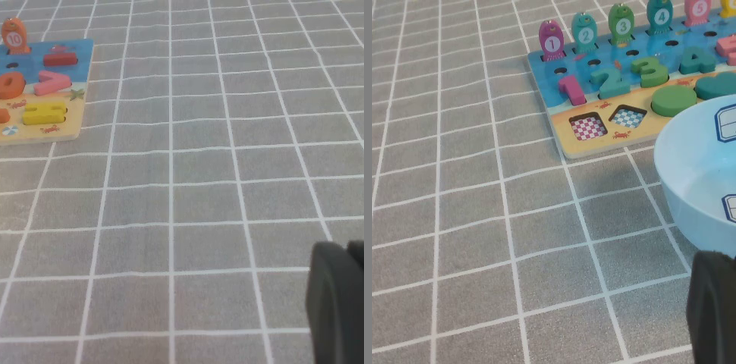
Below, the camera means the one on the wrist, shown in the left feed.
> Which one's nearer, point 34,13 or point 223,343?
point 223,343
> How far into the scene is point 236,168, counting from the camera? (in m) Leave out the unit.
0.337
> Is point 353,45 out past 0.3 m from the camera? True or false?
true
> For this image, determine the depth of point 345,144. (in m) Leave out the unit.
0.352
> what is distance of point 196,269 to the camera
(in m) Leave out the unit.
0.272
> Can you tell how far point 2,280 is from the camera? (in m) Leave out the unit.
0.272
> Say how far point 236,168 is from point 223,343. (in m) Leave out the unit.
0.138
